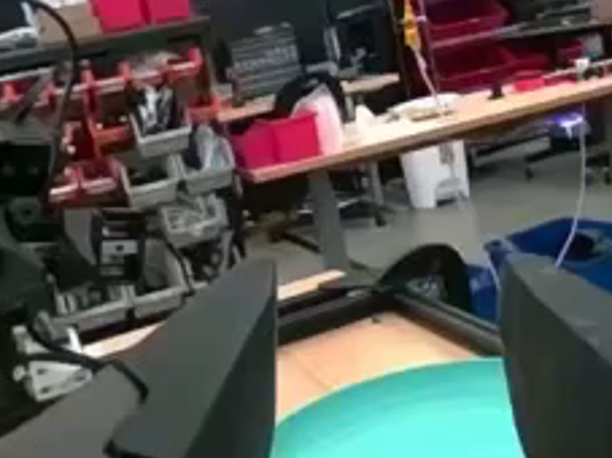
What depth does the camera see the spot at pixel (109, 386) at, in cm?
Approximately 7.2 cm.
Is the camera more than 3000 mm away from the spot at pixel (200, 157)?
nope
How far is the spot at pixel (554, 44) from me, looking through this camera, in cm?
It's roughly 469.1 cm from the lens.
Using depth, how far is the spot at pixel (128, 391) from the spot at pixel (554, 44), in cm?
That's roughly 492.3 cm.
